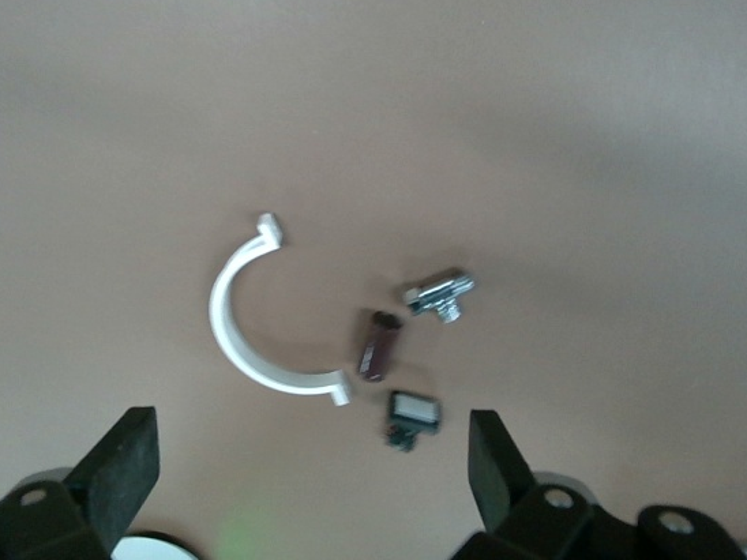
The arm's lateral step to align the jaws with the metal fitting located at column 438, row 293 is 9.1 cm to the right.
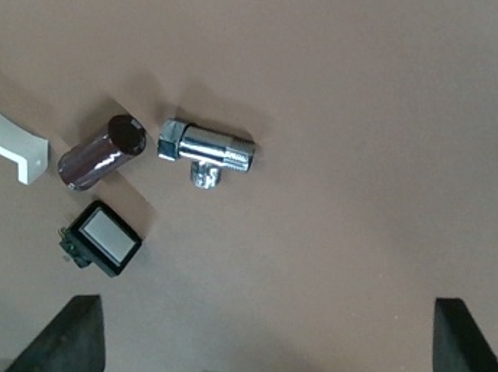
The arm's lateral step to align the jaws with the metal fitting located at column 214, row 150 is 4.5 cm to the left.
